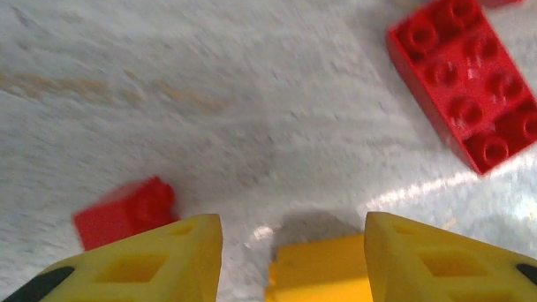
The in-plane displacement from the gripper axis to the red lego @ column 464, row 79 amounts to 6.1 cm right and 2.6 cm up.
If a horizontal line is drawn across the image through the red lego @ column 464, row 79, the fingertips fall below it.
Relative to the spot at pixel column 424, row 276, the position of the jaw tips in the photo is higher.
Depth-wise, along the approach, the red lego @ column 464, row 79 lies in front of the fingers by 4.5 cm.
